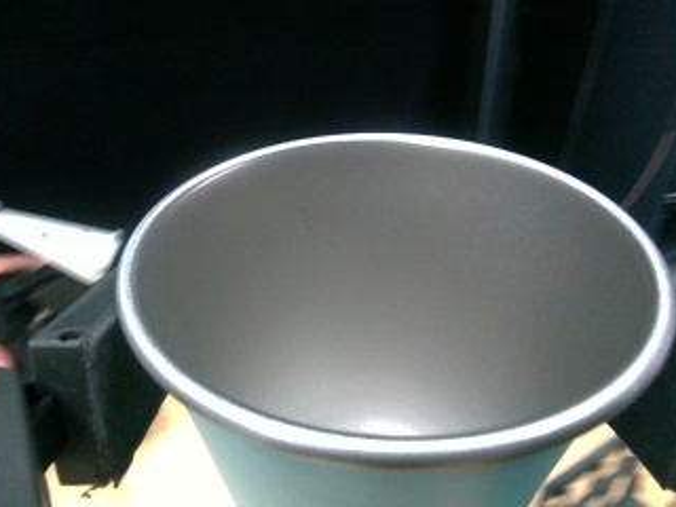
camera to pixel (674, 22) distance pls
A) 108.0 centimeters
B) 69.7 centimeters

A

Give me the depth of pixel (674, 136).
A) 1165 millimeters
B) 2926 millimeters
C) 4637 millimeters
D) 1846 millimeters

A

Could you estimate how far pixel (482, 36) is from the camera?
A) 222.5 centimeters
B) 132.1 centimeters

B

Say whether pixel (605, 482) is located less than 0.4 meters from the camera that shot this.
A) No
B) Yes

B

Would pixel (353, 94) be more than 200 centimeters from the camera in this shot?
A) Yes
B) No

B

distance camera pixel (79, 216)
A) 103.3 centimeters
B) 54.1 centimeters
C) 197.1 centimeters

A

